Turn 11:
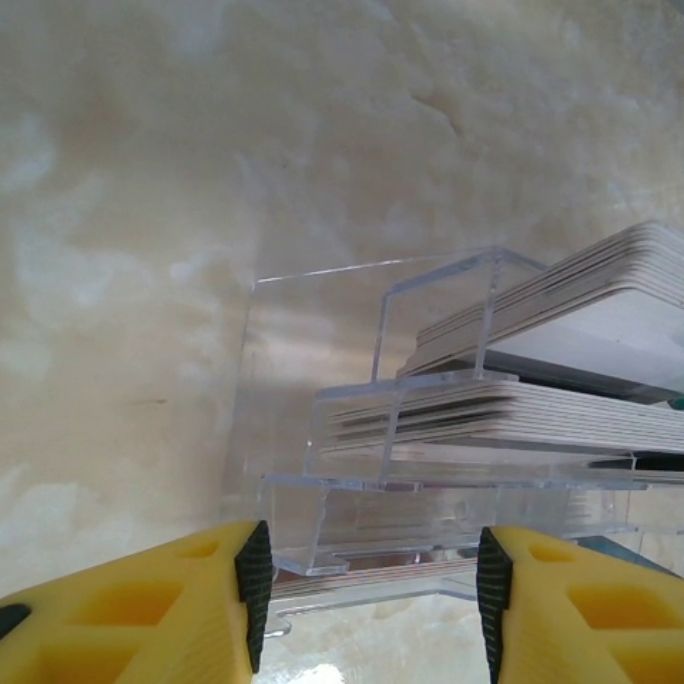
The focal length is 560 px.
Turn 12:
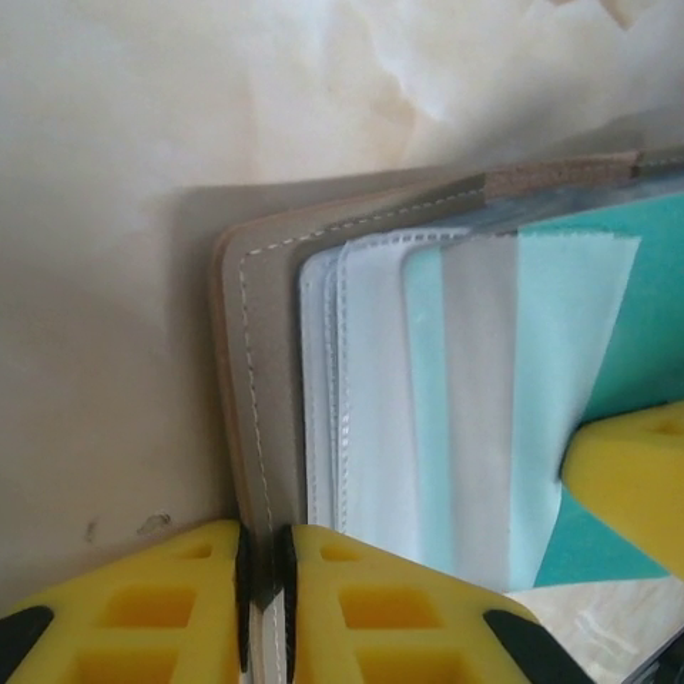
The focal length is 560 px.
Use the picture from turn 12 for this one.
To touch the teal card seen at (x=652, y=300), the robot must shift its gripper 2.7 in right, 1.4 in up and 0.9 in forward.
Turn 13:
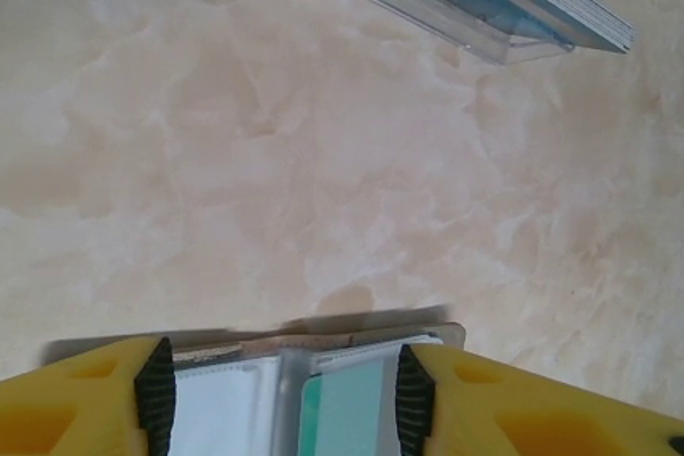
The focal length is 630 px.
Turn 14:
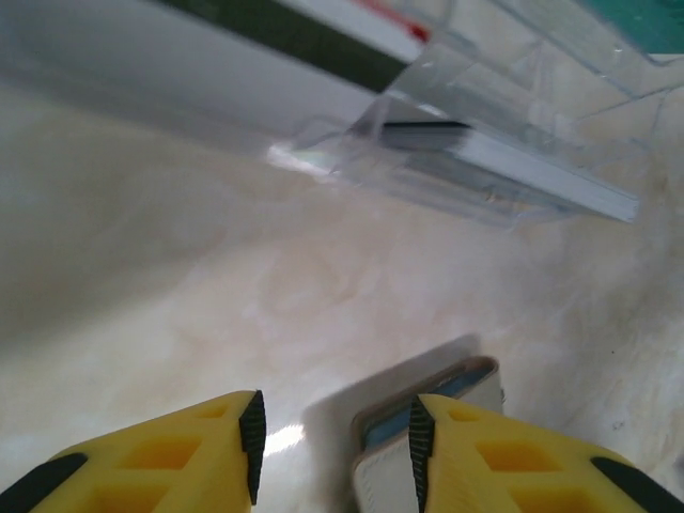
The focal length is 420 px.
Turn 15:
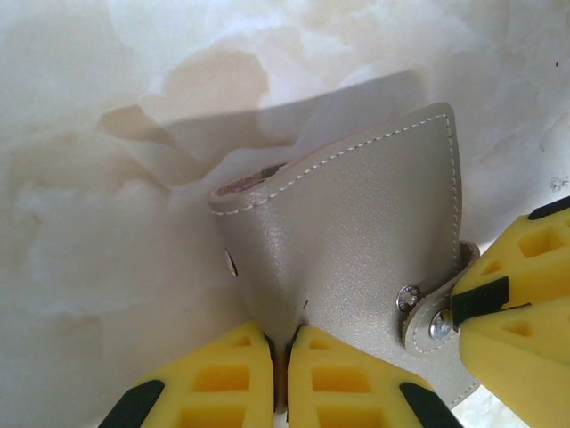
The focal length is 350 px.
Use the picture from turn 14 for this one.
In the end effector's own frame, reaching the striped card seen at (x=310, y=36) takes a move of 0.2 in left, 3.0 in up and 1.3 in forward.
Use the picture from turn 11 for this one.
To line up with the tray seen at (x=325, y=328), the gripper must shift left.
